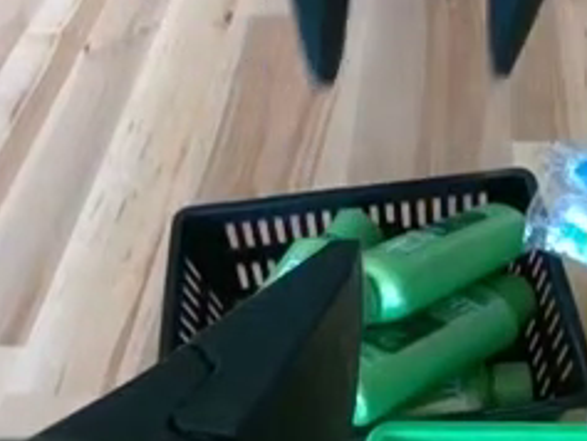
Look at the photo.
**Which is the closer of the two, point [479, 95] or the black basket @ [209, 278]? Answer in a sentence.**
From the camera's viewpoint, the closer of point [479, 95] and the black basket @ [209, 278] is the black basket @ [209, 278].

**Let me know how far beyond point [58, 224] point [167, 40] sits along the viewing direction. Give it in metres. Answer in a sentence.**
Point [167, 40] is more remote from the camera than point [58, 224] by 0.089 meters.

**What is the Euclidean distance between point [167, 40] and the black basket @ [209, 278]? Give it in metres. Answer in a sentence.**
In the real scene, point [167, 40] and the black basket @ [209, 278] are separated by 0.220 meters, point to point.

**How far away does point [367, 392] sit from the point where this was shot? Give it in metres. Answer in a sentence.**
From the viewpoint of this photo, point [367, 392] is 0.277 meters away.

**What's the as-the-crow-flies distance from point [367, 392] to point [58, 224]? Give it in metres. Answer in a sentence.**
A straight line from point [367, 392] to point [58, 224] would be 0.223 meters long.

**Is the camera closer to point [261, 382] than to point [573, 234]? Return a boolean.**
true

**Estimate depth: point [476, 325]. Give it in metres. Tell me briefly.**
Point [476, 325] sits 0.299 meters from the camera.

